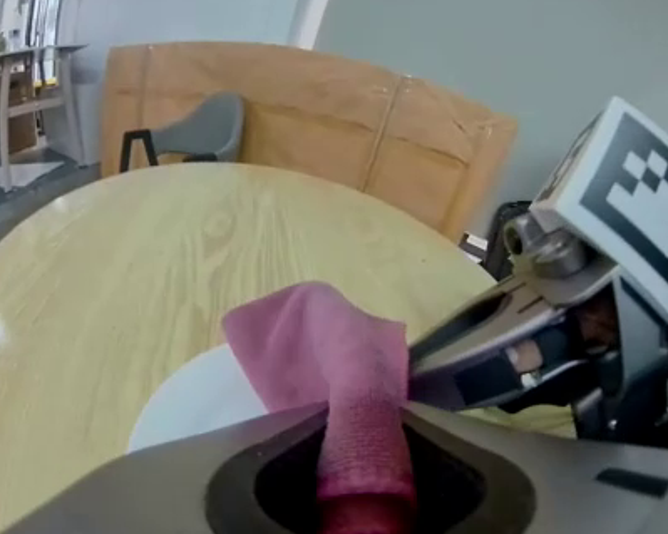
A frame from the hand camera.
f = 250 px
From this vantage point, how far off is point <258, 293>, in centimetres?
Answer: 20.3 cm
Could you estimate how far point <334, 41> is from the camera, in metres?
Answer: 0.844 m
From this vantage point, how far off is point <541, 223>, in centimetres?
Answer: 10.6 cm
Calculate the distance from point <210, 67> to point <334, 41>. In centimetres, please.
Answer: 52.3 cm
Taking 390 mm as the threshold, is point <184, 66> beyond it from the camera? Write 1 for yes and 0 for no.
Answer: 1
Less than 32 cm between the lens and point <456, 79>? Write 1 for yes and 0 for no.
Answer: 0
